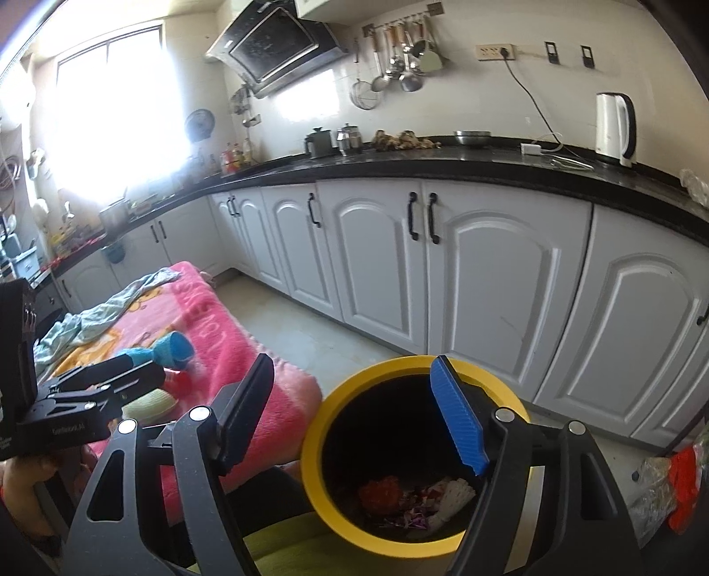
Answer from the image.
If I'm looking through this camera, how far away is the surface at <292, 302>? 1549 millimeters.
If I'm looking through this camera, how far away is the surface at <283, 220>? 1103 millimeters.
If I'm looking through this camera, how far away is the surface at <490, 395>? 307 millimeters.
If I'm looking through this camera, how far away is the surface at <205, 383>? 322 millimeters.
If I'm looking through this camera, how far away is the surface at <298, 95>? 1374 millimeters.
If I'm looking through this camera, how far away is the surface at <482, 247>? 561 millimeters.
